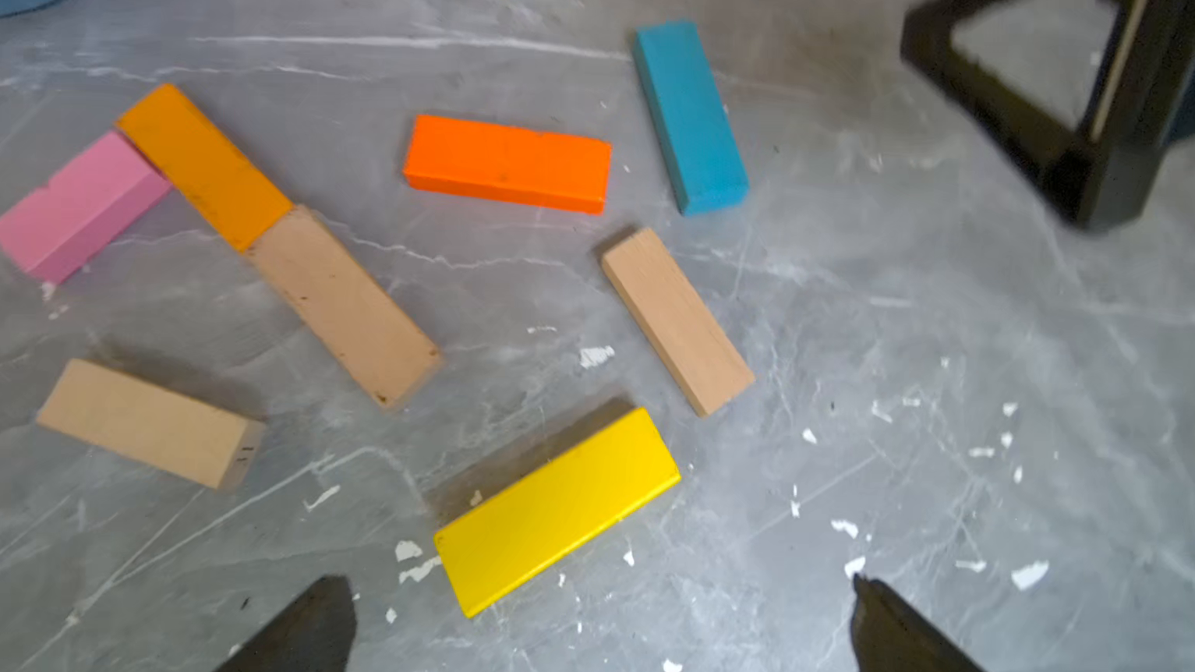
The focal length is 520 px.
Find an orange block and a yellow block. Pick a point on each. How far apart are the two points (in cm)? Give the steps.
Orange block: at (468, 159), depth ≈ 23.0 cm
Yellow block: at (499, 546), depth ≈ 18.8 cm
Offset in the image plane ≈ 14.3 cm
Depth offset = 23.0 - 18.8 = 4.2 cm
Straight-line distance = √(offset in the image plane² + depth offset²) = √(14.3² + 4.2²) = 14.9 cm
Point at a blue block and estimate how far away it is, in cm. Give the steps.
Position in the image: (696, 139)
Opposite edges: (663, 24), (717, 208)
Size in pixels = √((717 - 663)² + (208 - 24)²) = 192 px
True size ≈ 9.0 cm
Depth = focal length · true size / size in pixels = 520 · 9.0 / 192 = 24.4 cm
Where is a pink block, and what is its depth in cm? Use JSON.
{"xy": [62, 224], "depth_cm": 21.4}
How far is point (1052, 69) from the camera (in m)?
0.27
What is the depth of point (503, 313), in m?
0.23
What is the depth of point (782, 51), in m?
0.27
